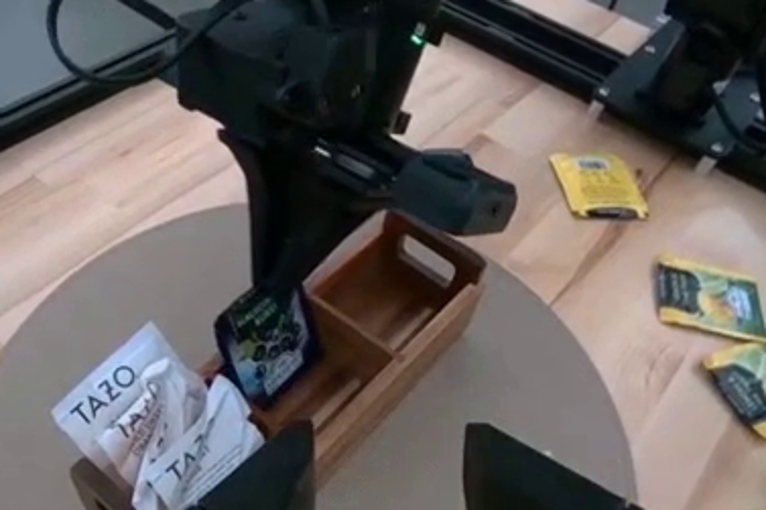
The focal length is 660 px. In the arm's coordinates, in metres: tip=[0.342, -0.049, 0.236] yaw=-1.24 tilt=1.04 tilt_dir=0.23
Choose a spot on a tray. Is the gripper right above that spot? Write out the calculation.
Tray: pixel (372, 374)
Where the gripper would land: below the image
Error right in the image ≈ 0.046 m
Error up in the image ≈ 0.170 m
Image right, in the arm's axes = (cos(yaw), sin(yaw)) = (cos(-1.24), sin(-1.24)) = (0.325, -0.946)
Image up, in the arm's axes = (-sin(yaw), cos(yaw)) = (0.946, 0.325)
Move = error right × image right + error up × image up = 0.046 × (0.325, -0.946) + 0.170 × (0.946, 0.325) = (0.176, 0.012) m
New position = tip + move = (0.342, -0.049) + (0.176, 0.012) = (0.518, -0.037) m
Distance to move = √(0.176² + 0.012²) = 0.176 m
Lined up (within 0.02 m)? 0.176 ≥ 0.02, so no
